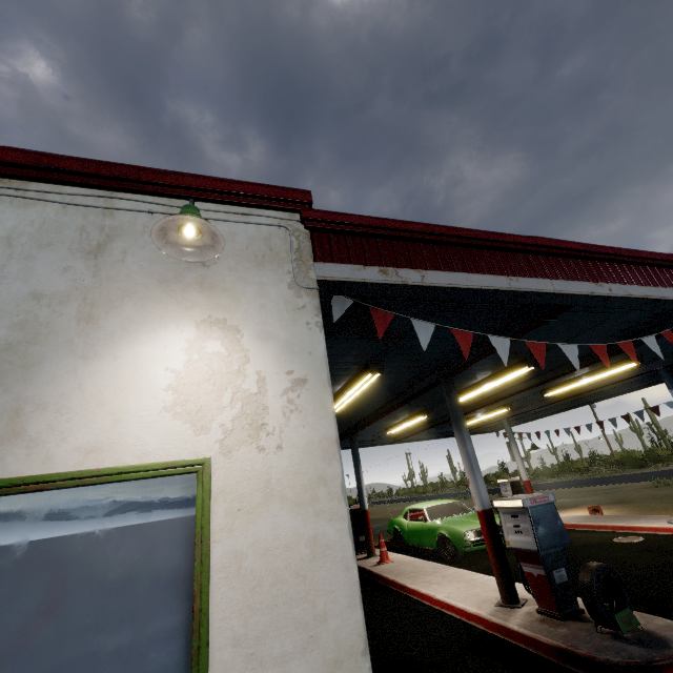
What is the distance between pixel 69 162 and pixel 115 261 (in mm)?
1004

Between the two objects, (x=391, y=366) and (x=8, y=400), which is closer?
(x=8, y=400)

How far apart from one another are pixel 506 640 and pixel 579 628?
3.28 ft

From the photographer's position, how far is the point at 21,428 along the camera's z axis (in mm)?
1979

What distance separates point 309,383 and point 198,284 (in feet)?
3.96

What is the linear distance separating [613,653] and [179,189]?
21.6 ft

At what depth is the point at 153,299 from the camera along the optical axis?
2.56m

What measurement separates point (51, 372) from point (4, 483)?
2.13 feet

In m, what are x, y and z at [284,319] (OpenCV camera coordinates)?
(-0.44, -0.15, 2.81)

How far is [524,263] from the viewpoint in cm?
417

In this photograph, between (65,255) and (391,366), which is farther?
(391,366)

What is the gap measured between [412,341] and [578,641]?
4240 millimetres

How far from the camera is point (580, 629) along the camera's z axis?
4.31m

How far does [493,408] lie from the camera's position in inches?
514

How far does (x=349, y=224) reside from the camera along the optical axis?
344cm

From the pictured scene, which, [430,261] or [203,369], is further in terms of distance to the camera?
[430,261]

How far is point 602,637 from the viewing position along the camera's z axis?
4.04 m

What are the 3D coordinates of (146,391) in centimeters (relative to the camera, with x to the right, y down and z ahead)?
(-128, 37, 226)

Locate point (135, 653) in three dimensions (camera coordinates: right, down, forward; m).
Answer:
(-1.04, 1.64, 1.75)

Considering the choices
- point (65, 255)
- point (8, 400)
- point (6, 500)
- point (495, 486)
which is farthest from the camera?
point (495, 486)

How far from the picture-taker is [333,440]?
2484 millimetres

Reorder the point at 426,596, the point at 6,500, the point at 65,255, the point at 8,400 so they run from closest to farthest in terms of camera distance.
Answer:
the point at 6,500 → the point at 8,400 → the point at 65,255 → the point at 426,596

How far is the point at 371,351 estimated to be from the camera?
578 cm
